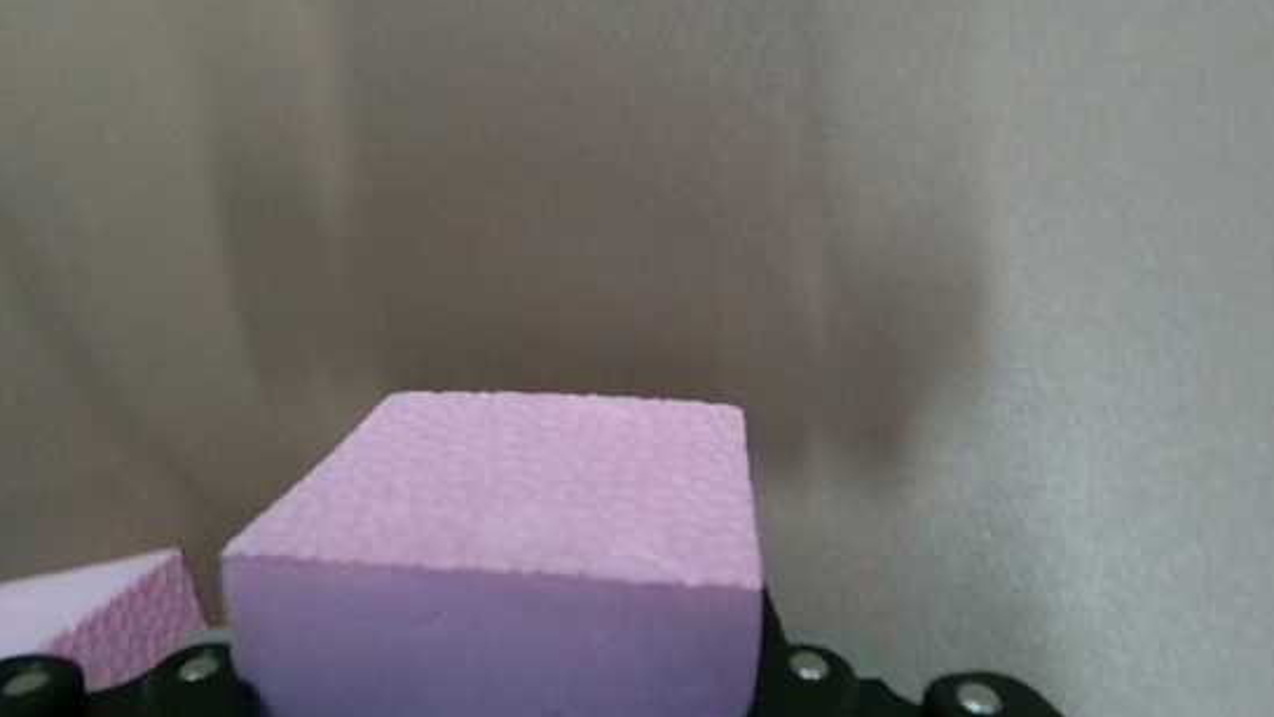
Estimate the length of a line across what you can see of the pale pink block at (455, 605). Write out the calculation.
Physical size ≈ 5.9 cm
Endpoints: (228, 605), (759, 605)
Size in the image = 759 - 228 = 531 px
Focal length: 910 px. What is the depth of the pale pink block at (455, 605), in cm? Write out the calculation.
Distance = focal length · physical size / size in the image = 910 · 5.9 / 531 = 10.1 cm
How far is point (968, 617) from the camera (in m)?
0.163
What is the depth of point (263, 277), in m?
0.188
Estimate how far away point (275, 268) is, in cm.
18.7
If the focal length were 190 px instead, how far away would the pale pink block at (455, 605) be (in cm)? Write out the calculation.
Distance = focal length · physical size / size in the image = 190 · 5.9 / 531 = 2.1 cm
